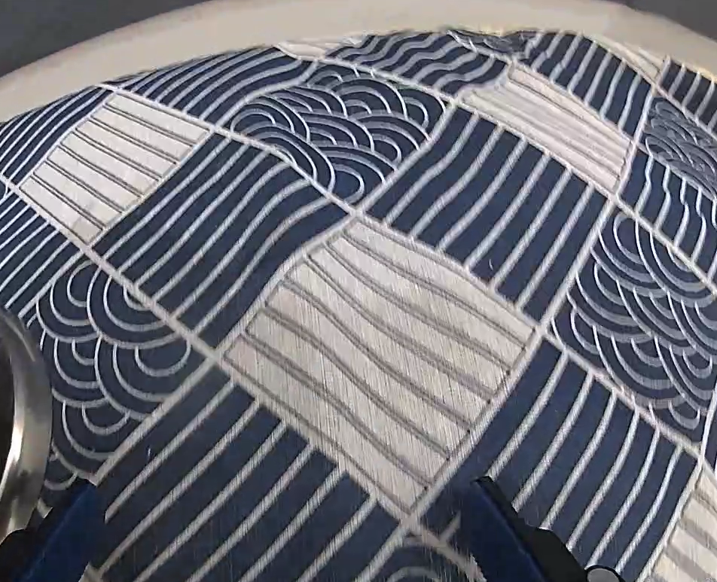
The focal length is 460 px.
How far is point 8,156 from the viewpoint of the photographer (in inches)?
7.62

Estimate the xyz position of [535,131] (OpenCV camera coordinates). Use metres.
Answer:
(0.083, -0.074, 0.195)

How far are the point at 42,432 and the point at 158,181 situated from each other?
0.358ft

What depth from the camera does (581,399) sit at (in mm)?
132

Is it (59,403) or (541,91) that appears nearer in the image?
(59,403)

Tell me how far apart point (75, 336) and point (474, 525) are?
14.0 cm

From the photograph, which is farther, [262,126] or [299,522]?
[262,126]

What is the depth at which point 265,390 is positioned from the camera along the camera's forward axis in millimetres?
130

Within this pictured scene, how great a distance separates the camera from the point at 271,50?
227 millimetres

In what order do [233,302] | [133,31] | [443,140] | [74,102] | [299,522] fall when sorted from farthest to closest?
[133,31] → [74,102] → [443,140] → [233,302] → [299,522]

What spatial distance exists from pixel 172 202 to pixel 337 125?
0.251ft

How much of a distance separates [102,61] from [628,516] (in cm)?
35.4

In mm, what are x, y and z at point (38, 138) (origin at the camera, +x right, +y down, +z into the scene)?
(-166, -90, 198)

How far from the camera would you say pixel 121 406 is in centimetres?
12.6

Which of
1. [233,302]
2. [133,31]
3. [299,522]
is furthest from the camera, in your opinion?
[133,31]

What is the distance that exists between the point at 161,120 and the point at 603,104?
0.747 ft

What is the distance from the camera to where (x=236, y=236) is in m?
0.159

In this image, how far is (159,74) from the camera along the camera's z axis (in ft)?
0.714

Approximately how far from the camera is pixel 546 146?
0.190 metres

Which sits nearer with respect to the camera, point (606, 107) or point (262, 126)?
point (262, 126)

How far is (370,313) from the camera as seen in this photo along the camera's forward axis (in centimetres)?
14.5

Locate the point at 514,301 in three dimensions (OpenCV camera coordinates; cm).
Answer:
(5.2, 0.2, 14.9)

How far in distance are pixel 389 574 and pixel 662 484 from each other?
9.5cm
